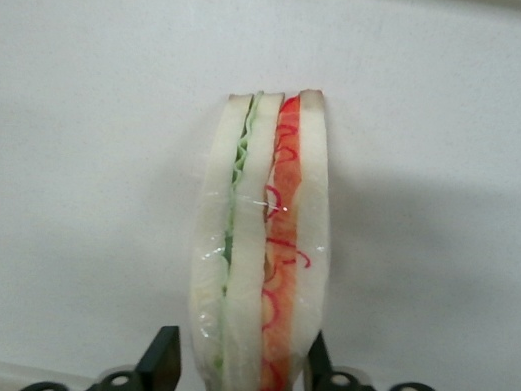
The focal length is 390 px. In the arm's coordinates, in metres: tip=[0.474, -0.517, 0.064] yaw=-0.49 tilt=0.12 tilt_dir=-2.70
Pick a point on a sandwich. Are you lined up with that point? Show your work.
Sandwich: pixel (264, 245)
Where the gripper would land: (242, 344)
Offset right in the image ~ 0.010 m
Offset up in the image ~ 0.046 m
Image right, in the arm's axes = (cos(yaw), sin(yaw)) = (cos(-0.49), sin(-0.49)) = (0.882, -0.471)
Image up, in the arm's axes = (-sin(yaw), cos(yaw)) = (0.471, 0.882)
Move = offset right * image right + offset up * image up = 0.010 * (0.882, -0.471) + 0.046 * (0.471, 0.882) = (0.030, 0.036) m
Goal = tip + move = (0.474, -0.517) + (0.030, 0.036) = (0.504, -0.481) m
Distance to move = sqrt(0.030**2 + 0.036**2) = 0.047 m
Lined up (within 0.02 m)? 0.047 >= 0.02, so no
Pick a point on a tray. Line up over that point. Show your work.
Tray: pixel (449, 174)
Where the gripper would land: (242, 344)
Offset right in the image ~ 0.099 m
Offset up in the image ~ 0.063 m
Image right, in the arm's axes = (cos(yaw), sin(yaw)) = (cos(-0.49), sin(-0.49)) = (0.882, -0.471)
Image up, in the arm's axes = (-sin(yaw), cos(yaw)) = (0.471, 0.882)
Move = offset right * image right + offset up * image up = 0.099 * (0.882, -0.471) + 0.063 * (0.471, 0.882) = (0.117, 0.009) m
Goal = tip + move = (0.474, -0.517) + (0.117, 0.009) = (0.591, -0.508) m
Distance to move = sqrt(0.117**2 + 0.009**2) = 0.117 m
Already lined up (within 0.02 m)? 0.117 >= 0.02, so no
